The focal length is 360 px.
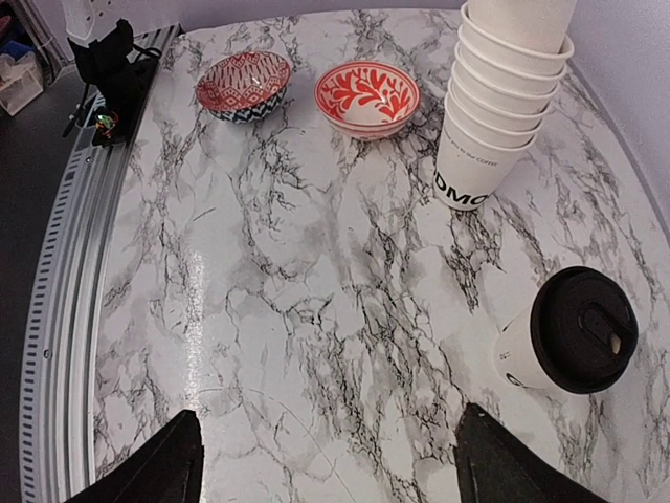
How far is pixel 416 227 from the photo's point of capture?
0.357m

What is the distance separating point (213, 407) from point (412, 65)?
501 millimetres

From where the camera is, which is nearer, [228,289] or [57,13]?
[228,289]

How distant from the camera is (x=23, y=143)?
0.478 m

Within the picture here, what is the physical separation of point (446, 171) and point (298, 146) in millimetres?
176

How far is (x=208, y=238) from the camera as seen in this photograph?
0.366 meters

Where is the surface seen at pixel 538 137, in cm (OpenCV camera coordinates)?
(27.9, -14.6, 40.4)

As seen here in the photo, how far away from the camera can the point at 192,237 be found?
36.7 cm

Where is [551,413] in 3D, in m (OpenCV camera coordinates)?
(0.210, 0.153, 0.268)

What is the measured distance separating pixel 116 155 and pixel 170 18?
0.355m

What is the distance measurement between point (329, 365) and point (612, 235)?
36.4 cm

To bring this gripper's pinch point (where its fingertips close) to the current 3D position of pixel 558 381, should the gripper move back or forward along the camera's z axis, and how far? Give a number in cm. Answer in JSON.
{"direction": "forward", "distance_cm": 9.3}

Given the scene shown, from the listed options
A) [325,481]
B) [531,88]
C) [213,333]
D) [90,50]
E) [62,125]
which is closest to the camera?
[531,88]

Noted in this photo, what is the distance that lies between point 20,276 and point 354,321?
1.440ft

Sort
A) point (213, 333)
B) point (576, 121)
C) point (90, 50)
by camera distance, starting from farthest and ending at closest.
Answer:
point (576, 121), point (90, 50), point (213, 333)

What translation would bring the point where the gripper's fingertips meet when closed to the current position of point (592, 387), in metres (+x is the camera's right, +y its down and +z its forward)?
(0.169, 0.036, 0.082)

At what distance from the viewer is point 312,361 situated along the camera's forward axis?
307 millimetres

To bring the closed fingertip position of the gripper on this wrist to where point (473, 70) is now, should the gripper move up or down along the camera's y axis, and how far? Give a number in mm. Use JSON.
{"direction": "up", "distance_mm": 173}

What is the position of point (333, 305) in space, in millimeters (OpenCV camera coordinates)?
(6, 52, 328)

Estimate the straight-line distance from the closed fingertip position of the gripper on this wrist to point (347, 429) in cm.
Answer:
21.3

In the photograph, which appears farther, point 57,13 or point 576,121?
point 57,13

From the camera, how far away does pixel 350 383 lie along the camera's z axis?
0.974ft

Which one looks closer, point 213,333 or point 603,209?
point 213,333

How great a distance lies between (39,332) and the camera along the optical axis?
32.8 cm

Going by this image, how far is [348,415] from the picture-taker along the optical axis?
28.5cm

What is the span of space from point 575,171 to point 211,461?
520 mm

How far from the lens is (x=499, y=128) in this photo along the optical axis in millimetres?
240
